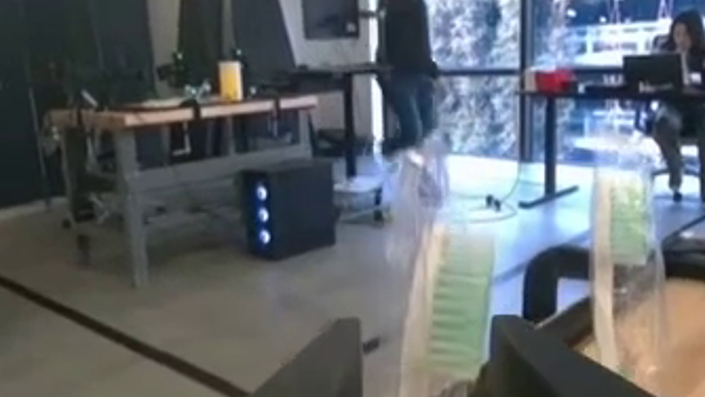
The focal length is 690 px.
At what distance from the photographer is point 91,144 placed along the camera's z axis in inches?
149.34

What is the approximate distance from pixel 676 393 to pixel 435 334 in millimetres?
400

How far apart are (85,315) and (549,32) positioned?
368.9 centimetres

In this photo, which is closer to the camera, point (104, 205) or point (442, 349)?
point (442, 349)

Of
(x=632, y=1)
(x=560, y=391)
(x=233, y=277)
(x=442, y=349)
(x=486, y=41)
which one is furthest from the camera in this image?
(x=486, y=41)

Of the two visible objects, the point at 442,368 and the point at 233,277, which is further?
the point at 233,277

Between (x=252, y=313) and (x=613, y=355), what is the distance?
2.960 metres

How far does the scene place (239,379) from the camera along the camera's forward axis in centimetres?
247.6

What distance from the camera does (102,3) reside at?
16.548ft

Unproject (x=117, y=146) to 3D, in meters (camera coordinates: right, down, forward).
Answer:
(-1.170, -0.256, 3.438)

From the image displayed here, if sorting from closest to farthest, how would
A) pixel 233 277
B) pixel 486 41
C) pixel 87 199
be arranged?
pixel 233 277 → pixel 87 199 → pixel 486 41

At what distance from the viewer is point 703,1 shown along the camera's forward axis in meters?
4.315

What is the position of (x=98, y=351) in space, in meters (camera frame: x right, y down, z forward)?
(-1.047, 0.632, 2.826)

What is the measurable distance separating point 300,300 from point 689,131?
101.61 inches

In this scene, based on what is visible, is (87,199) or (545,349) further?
(87,199)

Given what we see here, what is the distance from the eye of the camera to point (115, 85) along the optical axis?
153.76 inches

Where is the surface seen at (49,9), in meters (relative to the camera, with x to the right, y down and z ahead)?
(-2.145, -1.338, 4.904)

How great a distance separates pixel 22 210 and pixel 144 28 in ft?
5.243

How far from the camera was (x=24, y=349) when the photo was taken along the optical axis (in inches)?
114.51

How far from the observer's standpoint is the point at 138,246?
3.462 m

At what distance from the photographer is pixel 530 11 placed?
507.3 centimetres

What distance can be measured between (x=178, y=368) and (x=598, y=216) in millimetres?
2582

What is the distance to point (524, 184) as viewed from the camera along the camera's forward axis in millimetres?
4920
